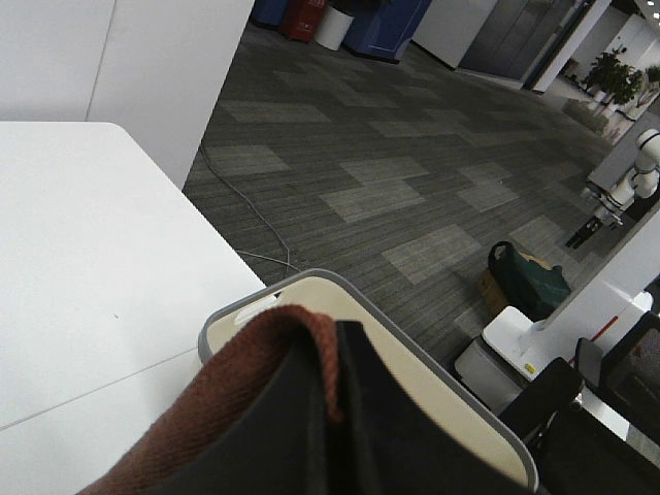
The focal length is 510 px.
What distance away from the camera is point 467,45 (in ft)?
23.456

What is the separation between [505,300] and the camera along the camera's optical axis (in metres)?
2.678

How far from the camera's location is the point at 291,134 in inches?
137.61

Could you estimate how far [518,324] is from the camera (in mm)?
2239

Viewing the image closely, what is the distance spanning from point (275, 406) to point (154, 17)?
122.3cm

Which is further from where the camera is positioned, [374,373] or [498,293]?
[498,293]

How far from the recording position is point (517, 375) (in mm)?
2058

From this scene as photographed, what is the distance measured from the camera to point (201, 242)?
0.953 m

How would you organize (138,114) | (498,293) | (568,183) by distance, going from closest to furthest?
(138,114)
(498,293)
(568,183)

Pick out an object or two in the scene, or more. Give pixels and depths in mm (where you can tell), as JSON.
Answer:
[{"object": "plain white wall panel", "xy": [156, 62], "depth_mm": 1228}, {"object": "dark green bag", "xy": [528, 279], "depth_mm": 2538}, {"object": "thin pale cable", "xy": [259, 219]}]

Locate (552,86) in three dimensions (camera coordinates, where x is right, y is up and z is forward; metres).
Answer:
(3.441, 2.134, 7.887)

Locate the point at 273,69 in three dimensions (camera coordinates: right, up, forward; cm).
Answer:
(-46.7, 133.3, 437.7)

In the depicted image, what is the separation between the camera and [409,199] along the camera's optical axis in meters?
3.497

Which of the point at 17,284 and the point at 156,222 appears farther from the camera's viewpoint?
the point at 156,222

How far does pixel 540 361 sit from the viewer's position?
6.607ft

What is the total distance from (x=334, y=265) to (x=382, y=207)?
0.837 metres

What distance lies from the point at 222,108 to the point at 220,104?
0.065m

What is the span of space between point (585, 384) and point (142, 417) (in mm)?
1144
